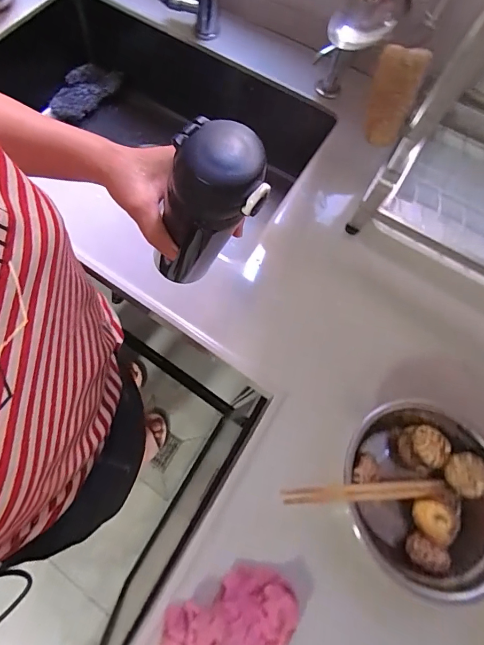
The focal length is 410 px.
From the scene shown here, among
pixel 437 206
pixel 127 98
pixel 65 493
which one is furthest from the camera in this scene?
pixel 127 98

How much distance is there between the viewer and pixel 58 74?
31.57 inches

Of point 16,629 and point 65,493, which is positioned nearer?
point 65,493

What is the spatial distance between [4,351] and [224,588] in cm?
35.9

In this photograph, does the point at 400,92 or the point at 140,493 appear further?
the point at 140,493

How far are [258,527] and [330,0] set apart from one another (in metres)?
0.810

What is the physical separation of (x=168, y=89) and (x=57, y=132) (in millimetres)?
601

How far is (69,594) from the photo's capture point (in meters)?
1.148

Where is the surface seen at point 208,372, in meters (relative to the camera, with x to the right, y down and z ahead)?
(-0.104, 0.131, 1.219)

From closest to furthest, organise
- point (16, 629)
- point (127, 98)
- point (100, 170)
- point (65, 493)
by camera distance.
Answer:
point (100, 170)
point (65, 493)
point (127, 98)
point (16, 629)

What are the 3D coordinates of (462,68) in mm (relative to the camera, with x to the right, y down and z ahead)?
(329, -381, 580)

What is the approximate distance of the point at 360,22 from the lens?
38.5cm

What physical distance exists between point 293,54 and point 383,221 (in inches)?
16.08

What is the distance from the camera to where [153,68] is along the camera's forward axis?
0.775 meters

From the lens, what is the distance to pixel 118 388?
18.59 inches

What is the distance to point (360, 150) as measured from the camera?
2.048 ft

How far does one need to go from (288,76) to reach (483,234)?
41.6 cm

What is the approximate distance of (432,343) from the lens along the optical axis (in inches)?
22.57

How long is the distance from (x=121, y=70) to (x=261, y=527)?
2.913 ft

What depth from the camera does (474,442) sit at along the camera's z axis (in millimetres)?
499

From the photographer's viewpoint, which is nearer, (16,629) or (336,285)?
(336,285)

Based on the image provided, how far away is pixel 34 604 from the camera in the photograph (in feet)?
3.696

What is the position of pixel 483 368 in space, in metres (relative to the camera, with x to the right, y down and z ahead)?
(0.294, 0.047, 0.559)
